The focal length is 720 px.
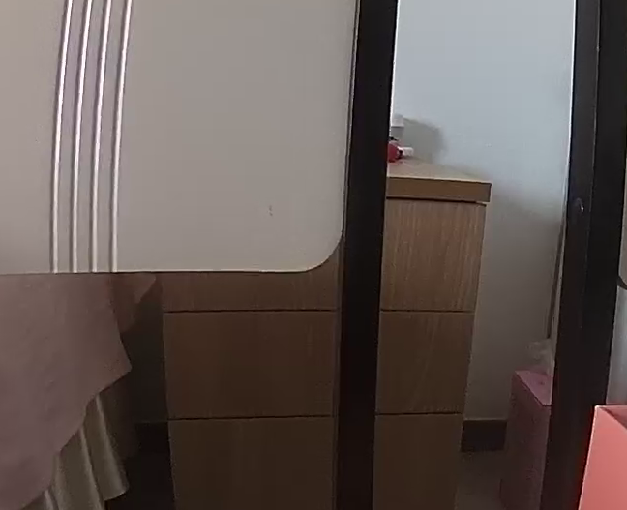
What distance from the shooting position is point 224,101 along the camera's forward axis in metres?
0.39

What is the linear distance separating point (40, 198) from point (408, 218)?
0.56 m

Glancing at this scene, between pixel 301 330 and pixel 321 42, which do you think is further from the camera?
pixel 301 330

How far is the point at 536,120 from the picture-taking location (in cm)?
128.5

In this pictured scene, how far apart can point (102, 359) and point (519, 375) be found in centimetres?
67.5

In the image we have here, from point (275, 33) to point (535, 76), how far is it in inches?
39.25

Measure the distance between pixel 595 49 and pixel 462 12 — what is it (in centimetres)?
93.0

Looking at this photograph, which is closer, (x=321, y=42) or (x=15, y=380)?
(x=321, y=42)

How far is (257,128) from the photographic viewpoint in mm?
396

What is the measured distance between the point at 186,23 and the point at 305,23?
66 millimetres

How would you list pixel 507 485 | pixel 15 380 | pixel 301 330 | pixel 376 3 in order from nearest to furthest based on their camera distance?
1. pixel 376 3
2. pixel 15 380
3. pixel 301 330
4. pixel 507 485

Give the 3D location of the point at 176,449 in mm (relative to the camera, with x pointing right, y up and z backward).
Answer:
(-182, -245, -908)

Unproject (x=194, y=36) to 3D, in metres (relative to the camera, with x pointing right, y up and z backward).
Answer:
(-0.068, 0.123, -0.390)

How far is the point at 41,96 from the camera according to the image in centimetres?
38.9

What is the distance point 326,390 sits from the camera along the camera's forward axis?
918mm

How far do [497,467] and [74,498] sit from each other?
32.32 inches

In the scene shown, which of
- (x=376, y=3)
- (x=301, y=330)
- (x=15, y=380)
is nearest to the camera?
(x=376, y=3)

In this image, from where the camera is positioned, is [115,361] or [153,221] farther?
[115,361]

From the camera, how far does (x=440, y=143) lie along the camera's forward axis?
50.60 inches

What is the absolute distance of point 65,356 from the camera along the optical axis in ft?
2.58

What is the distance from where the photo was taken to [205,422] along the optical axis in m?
0.91

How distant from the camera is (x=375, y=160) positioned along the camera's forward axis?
0.39 m

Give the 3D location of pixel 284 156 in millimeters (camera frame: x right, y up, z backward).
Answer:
(-16, 54, -397)
